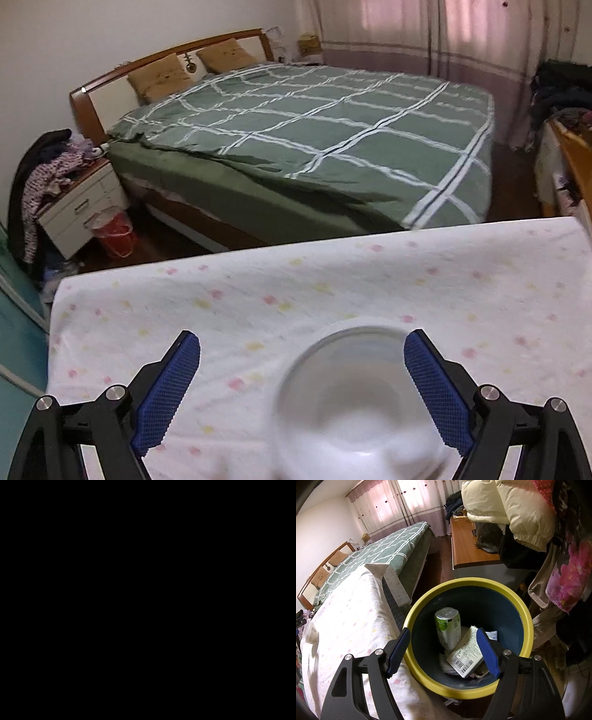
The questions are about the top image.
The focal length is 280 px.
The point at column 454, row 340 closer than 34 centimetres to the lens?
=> yes
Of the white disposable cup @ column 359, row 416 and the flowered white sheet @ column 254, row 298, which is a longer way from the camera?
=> the flowered white sheet
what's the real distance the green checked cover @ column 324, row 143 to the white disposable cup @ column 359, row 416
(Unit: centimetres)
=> 81.9 centimetres
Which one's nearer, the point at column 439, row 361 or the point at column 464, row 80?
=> the point at column 439, row 361
